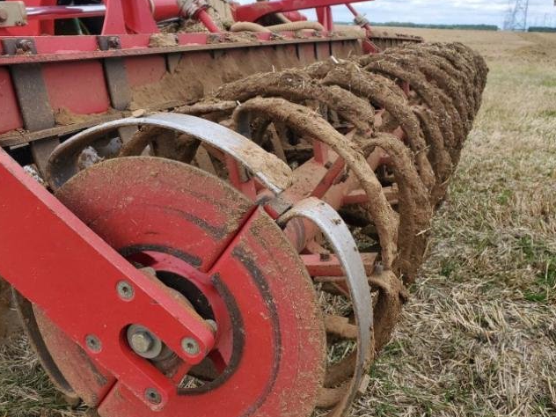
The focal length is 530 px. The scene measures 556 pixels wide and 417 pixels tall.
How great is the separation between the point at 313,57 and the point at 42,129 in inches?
94.5

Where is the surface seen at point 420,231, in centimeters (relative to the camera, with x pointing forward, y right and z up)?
(179, 48, -8)

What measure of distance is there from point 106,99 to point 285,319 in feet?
3.88

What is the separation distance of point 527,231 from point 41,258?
2799 mm

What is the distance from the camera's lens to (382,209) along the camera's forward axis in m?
1.39

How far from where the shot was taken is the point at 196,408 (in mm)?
1343

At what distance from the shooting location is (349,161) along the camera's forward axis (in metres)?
1.34

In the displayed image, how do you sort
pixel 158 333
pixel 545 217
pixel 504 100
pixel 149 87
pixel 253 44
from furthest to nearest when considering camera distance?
pixel 504 100 > pixel 545 217 > pixel 253 44 > pixel 149 87 > pixel 158 333

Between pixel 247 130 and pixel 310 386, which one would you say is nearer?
pixel 310 386

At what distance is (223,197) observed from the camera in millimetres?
1169

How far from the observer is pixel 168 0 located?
11.3ft

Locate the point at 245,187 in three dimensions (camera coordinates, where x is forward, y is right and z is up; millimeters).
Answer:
(1350, -83, 52)

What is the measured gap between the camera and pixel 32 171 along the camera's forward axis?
2.18 m

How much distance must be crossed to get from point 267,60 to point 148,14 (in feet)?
2.26

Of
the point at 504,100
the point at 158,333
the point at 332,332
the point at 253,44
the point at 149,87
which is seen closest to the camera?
the point at 158,333

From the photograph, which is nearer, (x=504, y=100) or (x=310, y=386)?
(x=310, y=386)

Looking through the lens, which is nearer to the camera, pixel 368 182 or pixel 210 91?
pixel 368 182

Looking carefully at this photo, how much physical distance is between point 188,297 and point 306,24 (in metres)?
2.98

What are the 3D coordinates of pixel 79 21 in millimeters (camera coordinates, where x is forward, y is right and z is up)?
(3803, -1391, 1312)

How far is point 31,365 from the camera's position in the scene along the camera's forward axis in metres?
2.10

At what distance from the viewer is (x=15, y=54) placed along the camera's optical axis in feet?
5.21

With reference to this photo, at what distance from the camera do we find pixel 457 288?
2633 millimetres

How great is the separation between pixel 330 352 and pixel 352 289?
43.7 inches
